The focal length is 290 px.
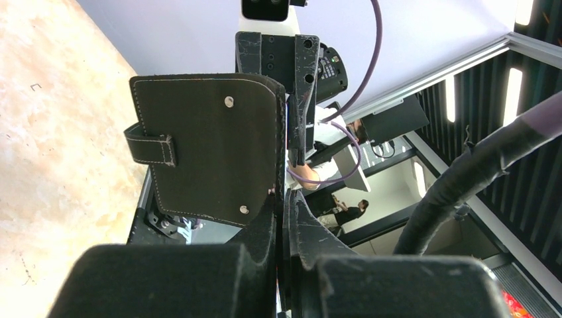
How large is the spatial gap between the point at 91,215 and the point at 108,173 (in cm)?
8.0

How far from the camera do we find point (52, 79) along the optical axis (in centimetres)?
39.2

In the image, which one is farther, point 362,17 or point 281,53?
point 362,17

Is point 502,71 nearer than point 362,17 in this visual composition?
No

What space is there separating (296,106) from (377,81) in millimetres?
701

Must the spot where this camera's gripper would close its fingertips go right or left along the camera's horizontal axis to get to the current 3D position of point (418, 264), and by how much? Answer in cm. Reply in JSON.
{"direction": "right", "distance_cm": 1.6}

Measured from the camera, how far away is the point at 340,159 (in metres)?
1.156

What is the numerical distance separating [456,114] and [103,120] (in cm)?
416.5

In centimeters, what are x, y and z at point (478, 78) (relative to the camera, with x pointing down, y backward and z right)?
(-86.4, -303.7, 206.3)

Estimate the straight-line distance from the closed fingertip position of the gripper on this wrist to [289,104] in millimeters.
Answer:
101

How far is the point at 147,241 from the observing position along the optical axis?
0.428 m

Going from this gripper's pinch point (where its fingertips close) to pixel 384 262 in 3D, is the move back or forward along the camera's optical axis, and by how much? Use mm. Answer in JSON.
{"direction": "back", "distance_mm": 110}

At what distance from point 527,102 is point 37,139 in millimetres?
3269

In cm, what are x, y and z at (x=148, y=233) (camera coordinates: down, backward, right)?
(11.5, -44.0, -21.2)

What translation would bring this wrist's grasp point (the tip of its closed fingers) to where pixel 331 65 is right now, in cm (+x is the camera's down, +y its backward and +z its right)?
(-12.9, -18.4, 5.3)

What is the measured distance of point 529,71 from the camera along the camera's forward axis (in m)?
2.313

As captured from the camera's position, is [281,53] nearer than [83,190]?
Yes

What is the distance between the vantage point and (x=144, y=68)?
2.203ft

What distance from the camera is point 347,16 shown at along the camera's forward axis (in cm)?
68.7

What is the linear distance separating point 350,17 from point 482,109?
322.2 cm

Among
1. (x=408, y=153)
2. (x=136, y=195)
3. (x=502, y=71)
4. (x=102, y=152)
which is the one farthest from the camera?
(x=408, y=153)

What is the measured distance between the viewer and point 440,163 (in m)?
4.449

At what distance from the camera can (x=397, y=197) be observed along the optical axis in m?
5.128

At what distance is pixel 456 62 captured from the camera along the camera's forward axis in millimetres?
836

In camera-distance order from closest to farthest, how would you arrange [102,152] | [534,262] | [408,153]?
[102,152] < [534,262] < [408,153]

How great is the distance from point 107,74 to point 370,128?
0.794m

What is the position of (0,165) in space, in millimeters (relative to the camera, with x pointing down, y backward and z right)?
(6, -281, -282)
